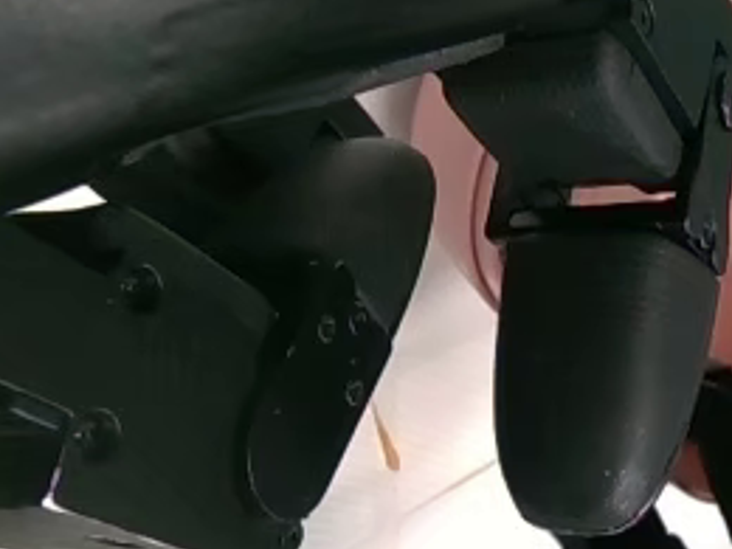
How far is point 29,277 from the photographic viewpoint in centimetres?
8.3

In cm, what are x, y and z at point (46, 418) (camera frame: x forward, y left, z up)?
(8.7, 2.3, -1.0)

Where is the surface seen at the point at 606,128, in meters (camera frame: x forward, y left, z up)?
(0.118, -0.026, 0.016)

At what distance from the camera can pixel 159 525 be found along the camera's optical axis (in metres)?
0.09

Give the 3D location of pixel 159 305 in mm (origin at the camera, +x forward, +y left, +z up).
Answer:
(92, 16, -2)

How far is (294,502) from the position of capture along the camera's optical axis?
0.10m

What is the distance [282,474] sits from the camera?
10.2 cm

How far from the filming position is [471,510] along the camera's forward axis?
49.8 cm

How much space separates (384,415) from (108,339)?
1.108 ft

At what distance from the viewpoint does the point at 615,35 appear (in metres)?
0.11

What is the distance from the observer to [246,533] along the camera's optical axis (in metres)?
0.10

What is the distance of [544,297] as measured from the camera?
12.8 cm

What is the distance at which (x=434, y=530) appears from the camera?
0.49 meters
